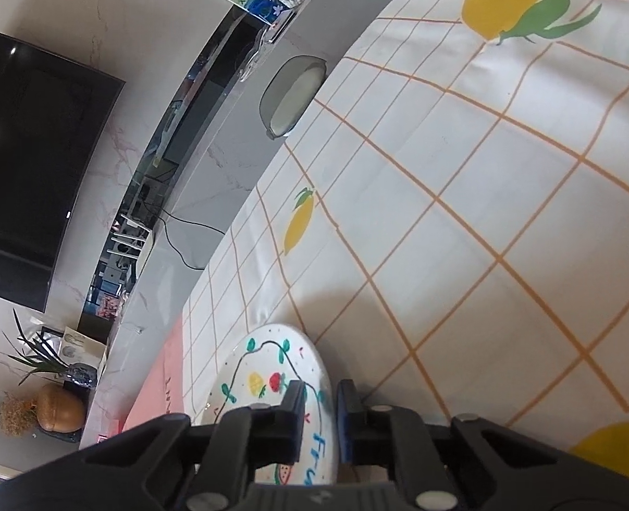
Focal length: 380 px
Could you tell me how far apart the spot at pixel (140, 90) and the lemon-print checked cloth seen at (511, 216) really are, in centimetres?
About 148.3 centimetres, straight-line.

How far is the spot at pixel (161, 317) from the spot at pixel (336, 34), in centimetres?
The distance is about 129.4 centimetres.

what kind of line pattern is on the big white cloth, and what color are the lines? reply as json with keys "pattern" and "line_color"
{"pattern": "grid", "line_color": "orange"}

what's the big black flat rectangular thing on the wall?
it looks like a tv that's switched off.

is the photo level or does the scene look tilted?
the scene looks strongly tilted, with the room leaning to one side.

